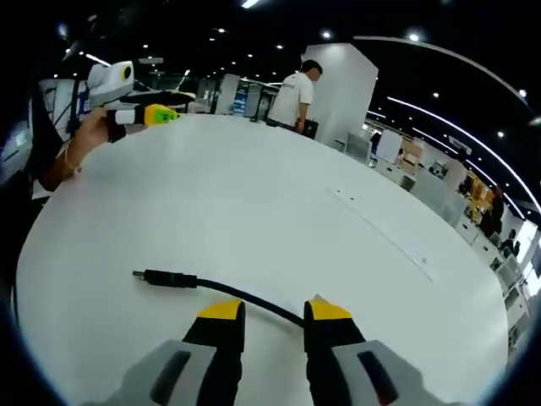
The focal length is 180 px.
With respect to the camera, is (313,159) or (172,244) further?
(313,159)

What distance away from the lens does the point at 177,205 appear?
0.679 ft

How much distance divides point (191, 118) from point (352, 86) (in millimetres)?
2624

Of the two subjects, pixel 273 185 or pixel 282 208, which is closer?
pixel 282 208

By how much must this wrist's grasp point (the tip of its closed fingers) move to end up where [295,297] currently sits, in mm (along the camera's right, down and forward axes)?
(8, 15, 14)

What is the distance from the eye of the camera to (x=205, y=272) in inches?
5.56

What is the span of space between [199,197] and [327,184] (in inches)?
11.30

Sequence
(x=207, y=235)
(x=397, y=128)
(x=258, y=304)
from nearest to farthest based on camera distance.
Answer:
(x=258, y=304)
(x=207, y=235)
(x=397, y=128)

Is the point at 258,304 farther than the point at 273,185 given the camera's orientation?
No

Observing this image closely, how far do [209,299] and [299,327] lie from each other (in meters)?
0.07

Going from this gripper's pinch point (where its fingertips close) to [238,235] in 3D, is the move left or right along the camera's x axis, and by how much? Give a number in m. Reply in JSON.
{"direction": "left", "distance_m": 0.048}

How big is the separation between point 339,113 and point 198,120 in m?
2.33

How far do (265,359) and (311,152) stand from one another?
730 mm

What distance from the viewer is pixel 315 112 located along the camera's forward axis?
248.1 cm

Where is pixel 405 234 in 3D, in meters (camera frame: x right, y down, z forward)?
(0.274, 0.040, 0.295)

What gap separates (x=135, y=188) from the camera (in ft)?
0.70

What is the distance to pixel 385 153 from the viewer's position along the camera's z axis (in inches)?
72.02

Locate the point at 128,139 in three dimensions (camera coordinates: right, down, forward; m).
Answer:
(-0.492, -0.256, 0.416)

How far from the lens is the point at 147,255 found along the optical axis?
13.4 cm

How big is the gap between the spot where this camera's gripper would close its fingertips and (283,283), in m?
0.03

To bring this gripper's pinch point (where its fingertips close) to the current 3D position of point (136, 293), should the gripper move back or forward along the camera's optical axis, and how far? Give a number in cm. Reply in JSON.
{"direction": "back", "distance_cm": 2.6}

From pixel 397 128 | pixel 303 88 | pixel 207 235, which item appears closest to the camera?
pixel 207 235

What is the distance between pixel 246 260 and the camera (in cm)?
16.5

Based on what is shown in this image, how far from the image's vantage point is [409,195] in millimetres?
636

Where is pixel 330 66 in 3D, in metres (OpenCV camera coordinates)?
(0.924, -2.384, 2.002)

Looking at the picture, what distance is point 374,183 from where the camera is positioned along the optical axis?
0.58 m

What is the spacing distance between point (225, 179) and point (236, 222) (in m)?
0.12
